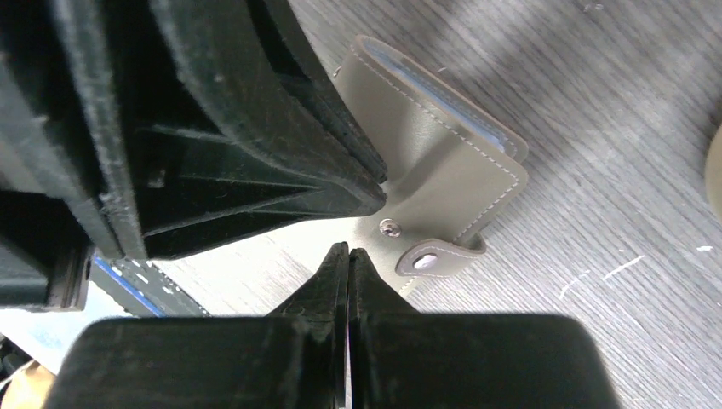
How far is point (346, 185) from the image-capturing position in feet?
0.342

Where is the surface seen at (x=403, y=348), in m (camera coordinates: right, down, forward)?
(0.004, 0.012, 0.033)

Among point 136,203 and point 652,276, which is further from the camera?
point 652,276

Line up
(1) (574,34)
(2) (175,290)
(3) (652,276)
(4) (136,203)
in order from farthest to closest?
(2) (175,290)
(3) (652,276)
(1) (574,34)
(4) (136,203)

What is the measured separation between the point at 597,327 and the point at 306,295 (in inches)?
5.64

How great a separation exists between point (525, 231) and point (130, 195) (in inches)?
5.61

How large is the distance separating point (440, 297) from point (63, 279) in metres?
0.159

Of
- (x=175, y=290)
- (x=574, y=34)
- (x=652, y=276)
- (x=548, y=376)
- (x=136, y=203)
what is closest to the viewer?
(x=548, y=376)

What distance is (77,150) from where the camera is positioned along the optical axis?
0.046 meters

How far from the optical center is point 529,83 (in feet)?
0.410

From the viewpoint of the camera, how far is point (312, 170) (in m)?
0.084

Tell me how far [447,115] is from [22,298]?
121 millimetres

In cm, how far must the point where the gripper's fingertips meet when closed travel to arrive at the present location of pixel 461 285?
6.7

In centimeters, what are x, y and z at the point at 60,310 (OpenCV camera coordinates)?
(-6.8, 2.3, 8.4)

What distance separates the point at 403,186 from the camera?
0.138 metres

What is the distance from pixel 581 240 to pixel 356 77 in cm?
10.9

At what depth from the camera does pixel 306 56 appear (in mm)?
86

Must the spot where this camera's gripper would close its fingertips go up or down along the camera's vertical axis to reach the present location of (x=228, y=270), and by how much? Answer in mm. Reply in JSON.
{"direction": "down", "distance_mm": 25}

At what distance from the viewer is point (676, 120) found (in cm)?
11.3

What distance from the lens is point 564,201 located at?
0.141 meters

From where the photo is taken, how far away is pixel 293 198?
4.20 inches

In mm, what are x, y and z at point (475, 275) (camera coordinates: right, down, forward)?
(57, 32, 176)

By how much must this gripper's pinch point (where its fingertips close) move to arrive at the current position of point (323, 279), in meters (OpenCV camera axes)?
(-0.007, 0.002, -0.043)

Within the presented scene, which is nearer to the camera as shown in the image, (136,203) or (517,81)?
(136,203)

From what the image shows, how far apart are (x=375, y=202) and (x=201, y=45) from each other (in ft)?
0.303

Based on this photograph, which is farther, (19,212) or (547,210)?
(547,210)

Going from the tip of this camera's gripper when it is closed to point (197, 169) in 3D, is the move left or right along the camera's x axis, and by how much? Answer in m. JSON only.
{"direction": "left", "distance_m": 0.036}
